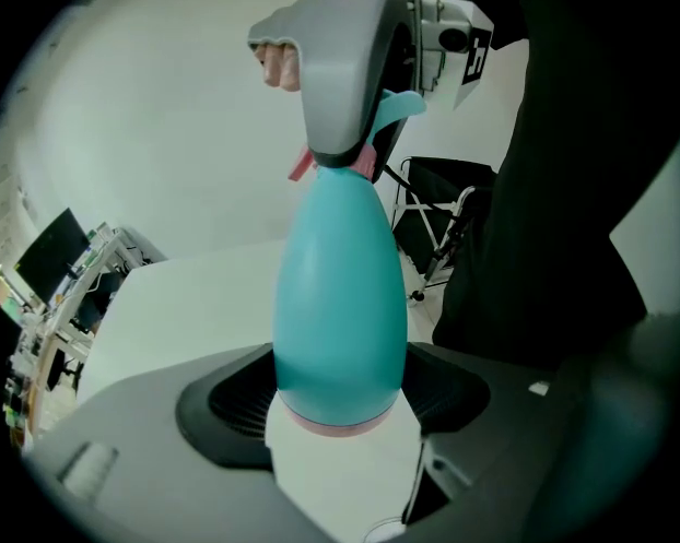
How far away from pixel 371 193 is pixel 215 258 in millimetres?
407

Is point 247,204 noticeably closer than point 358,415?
No

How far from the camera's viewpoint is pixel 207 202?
83.3 cm

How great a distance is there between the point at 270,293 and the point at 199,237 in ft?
4.005

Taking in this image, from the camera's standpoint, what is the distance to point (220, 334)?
215 mm

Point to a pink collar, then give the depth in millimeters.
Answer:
(364, 162), 69 millimeters

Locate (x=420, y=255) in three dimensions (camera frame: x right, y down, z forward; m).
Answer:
(0.486, -0.097, 0.937)

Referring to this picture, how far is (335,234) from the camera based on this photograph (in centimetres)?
6.1

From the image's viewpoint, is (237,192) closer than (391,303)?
No

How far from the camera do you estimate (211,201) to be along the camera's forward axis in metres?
0.836

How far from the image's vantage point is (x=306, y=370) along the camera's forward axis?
0.203 ft

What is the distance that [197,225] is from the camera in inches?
36.44

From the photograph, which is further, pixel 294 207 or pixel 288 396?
pixel 294 207

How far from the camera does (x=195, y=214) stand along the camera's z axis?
0.865 metres

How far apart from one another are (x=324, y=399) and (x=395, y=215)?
117.3 cm

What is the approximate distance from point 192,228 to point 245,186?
55.6 cm

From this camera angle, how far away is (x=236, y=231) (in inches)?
40.58

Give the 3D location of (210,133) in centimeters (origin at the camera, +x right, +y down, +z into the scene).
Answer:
(-67.7, -71.5, 55.9)
